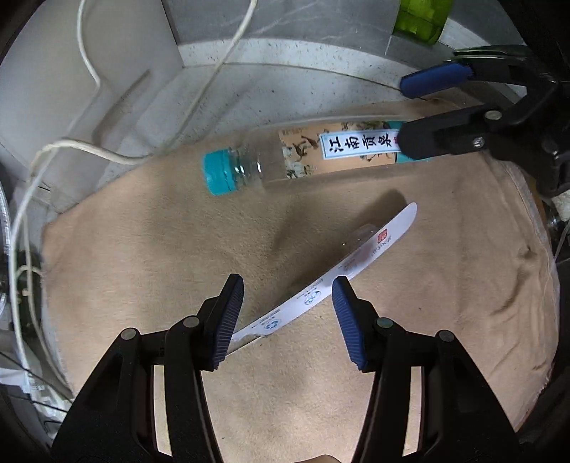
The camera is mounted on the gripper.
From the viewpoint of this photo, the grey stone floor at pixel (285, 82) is 0.246 m away.
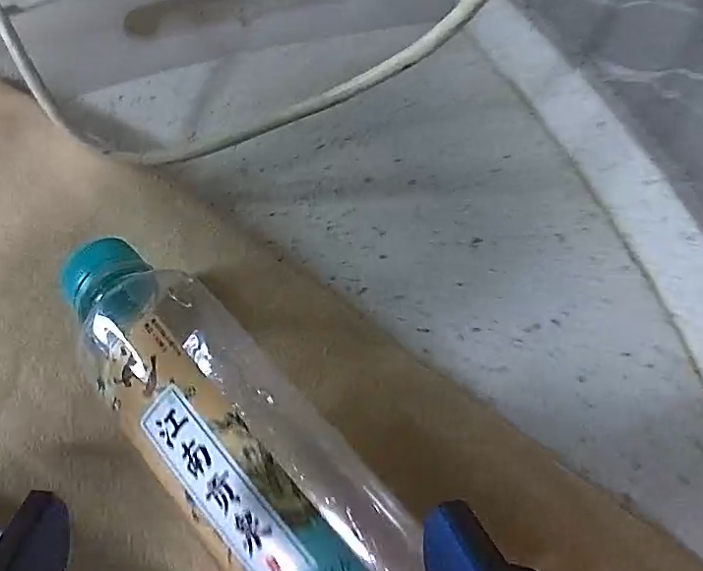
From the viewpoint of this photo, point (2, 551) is 0.080 m away.
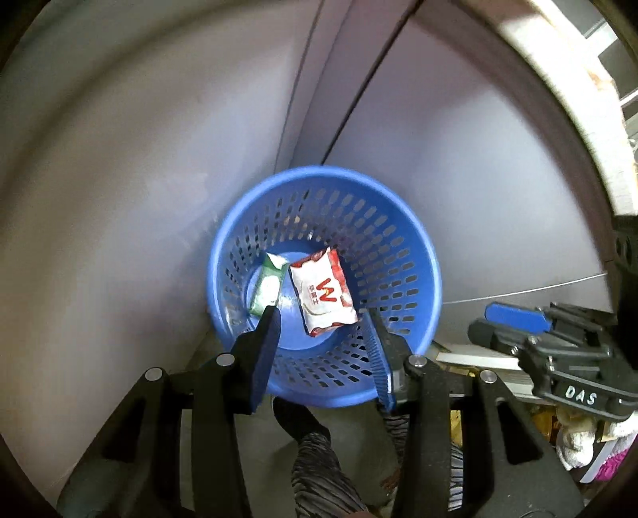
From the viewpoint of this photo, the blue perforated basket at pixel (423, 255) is 0.281 m away.
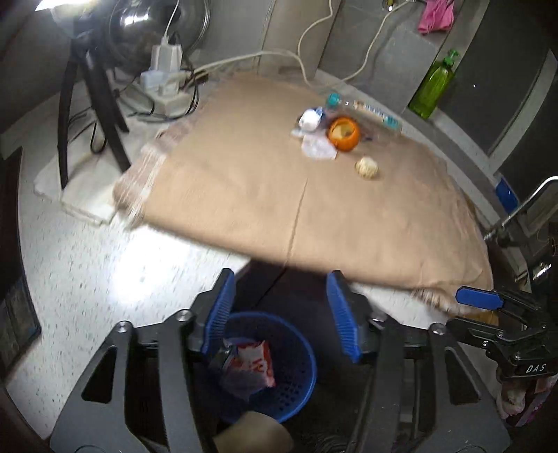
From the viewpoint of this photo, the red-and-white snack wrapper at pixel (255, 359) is 0.503 m away.
